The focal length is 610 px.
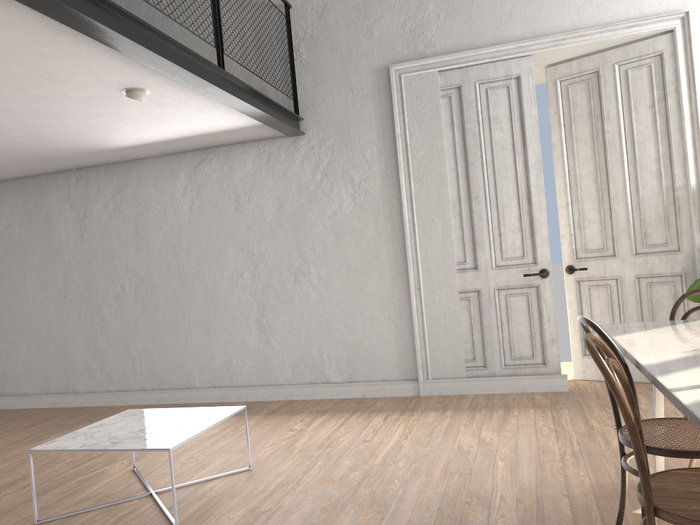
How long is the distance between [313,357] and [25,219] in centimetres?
351

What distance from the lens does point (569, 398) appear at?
476 cm

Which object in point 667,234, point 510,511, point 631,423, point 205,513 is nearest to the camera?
point 631,423

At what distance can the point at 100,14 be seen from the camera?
2.95 m

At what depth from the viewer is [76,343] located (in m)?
6.35

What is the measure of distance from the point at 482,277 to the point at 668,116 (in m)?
1.94

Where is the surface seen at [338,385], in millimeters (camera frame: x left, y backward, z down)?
(110, -5550, 1082)

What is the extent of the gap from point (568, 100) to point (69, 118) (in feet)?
13.4

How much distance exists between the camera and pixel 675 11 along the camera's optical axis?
475 cm

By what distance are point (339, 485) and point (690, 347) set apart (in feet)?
6.35

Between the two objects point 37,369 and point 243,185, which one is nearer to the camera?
point 243,185

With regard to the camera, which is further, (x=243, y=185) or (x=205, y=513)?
(x=243, y=185)

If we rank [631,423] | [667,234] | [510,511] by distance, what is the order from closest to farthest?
[631,423] → [510,511] → [667,234]

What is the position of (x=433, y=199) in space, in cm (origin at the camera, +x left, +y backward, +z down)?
(-73, -530, -60)

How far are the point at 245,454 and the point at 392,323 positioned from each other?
190cm

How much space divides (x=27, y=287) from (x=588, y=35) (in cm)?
601

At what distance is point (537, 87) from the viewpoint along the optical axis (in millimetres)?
41904

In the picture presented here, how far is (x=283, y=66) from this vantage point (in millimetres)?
5649

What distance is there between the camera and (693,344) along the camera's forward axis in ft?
7.49

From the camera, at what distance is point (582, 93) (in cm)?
525

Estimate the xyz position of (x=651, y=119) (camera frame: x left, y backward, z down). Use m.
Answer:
(-2.45, -4.93, -1.21)

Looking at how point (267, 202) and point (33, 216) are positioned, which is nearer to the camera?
point (267, 202)

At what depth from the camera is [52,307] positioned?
21.1 feet
